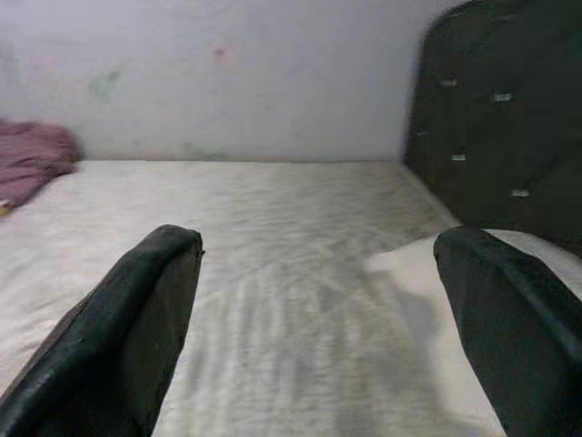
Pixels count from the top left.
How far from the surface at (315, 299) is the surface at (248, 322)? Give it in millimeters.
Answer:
139 millimeters
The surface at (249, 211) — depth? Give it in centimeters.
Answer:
104.2 centimeters
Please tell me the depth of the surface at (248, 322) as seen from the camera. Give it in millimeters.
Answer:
664 millimeters
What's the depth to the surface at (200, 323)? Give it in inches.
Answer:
25.9 inches
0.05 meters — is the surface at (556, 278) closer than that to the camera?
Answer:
no
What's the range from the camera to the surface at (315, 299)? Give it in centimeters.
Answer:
72.4 centimeters
